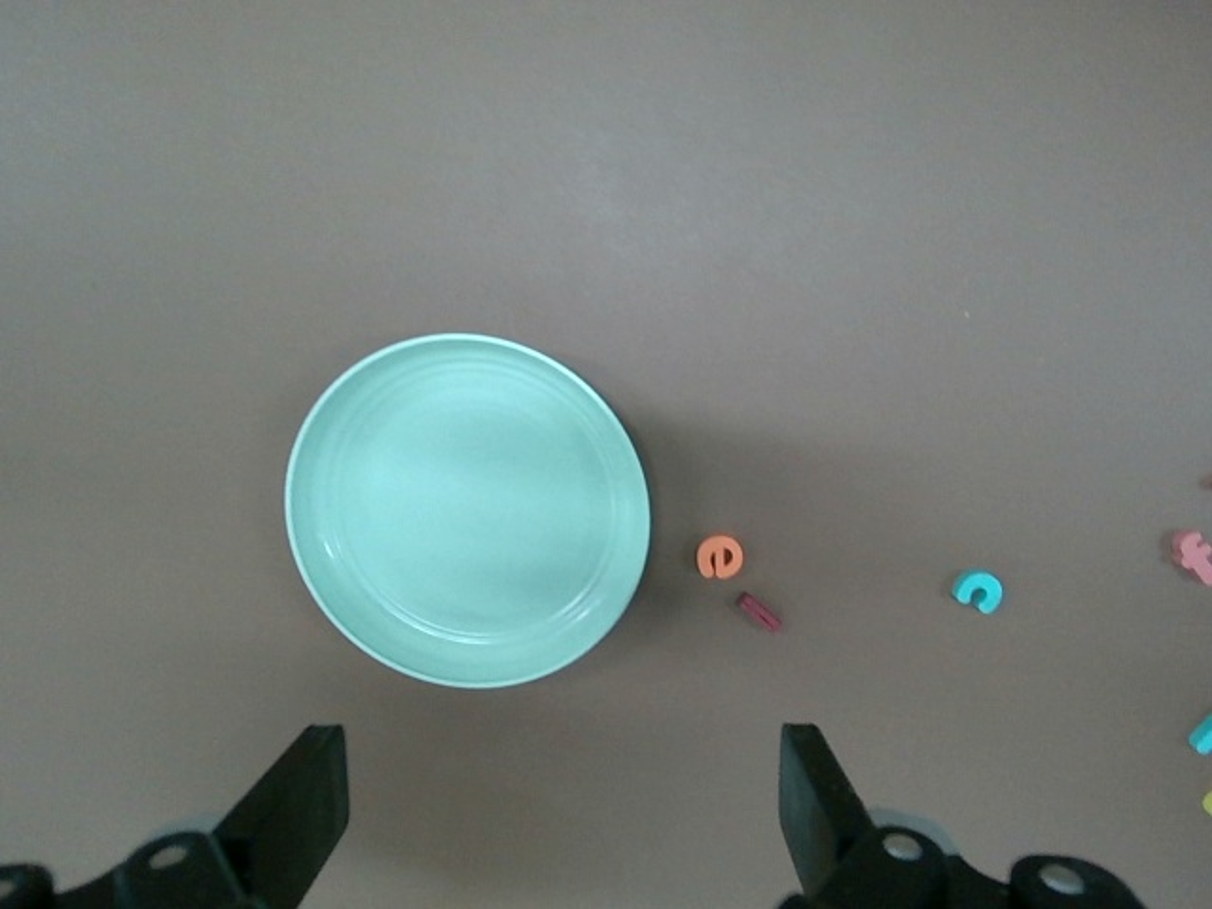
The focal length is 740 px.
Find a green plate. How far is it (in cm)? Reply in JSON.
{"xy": [468, 493], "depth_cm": 41.3}
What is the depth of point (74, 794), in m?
0.468
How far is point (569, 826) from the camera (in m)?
0.459
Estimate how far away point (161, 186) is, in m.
0.387
